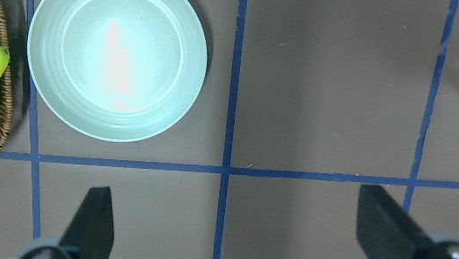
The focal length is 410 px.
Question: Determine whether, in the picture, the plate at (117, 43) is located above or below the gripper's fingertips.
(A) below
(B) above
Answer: (B)

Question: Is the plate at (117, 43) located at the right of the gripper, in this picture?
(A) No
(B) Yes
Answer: (A)

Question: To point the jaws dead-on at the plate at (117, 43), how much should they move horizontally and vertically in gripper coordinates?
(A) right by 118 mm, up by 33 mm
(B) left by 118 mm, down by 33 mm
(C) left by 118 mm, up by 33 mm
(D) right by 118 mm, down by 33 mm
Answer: (C)

